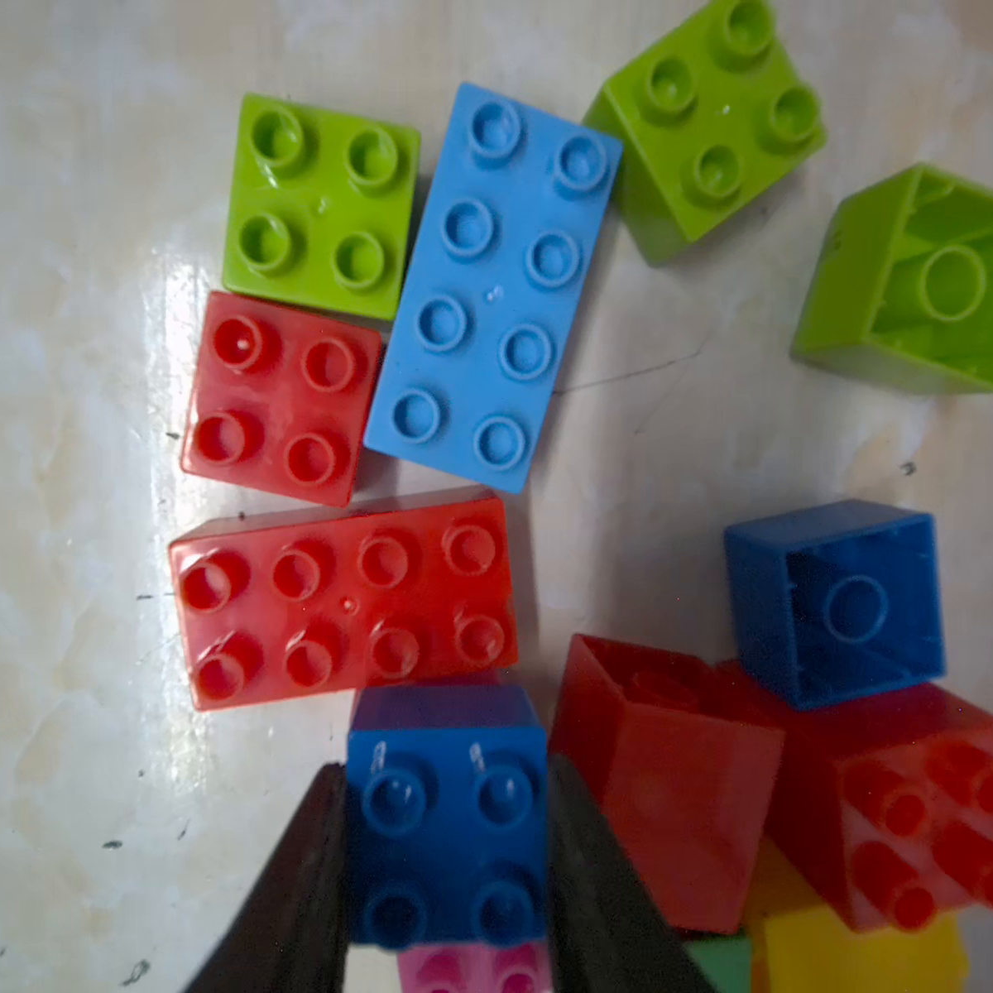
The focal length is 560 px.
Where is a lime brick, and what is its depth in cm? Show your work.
Position in the image: (328, 170)
Opposite edges: (231, 193), (409, 220)
Size in the image = sqrt((409 - 231)**2 + (220 - 193)**2) = 180 px
Real size ~ 3.1 cm
Depth = focal length * real size / size in the image = 560 * 3.1 / 180 = 9.6 cm
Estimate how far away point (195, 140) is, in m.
0.114
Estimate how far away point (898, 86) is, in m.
0.122
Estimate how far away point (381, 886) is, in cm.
8.1
